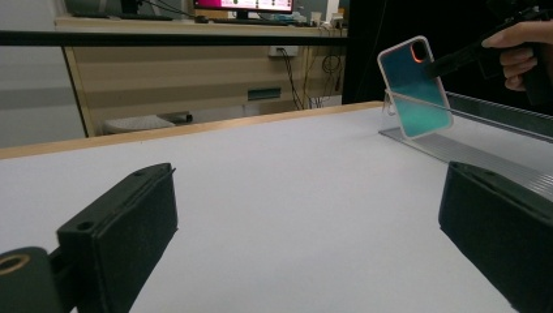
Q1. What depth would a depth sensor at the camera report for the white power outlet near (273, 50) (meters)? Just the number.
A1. 1.525

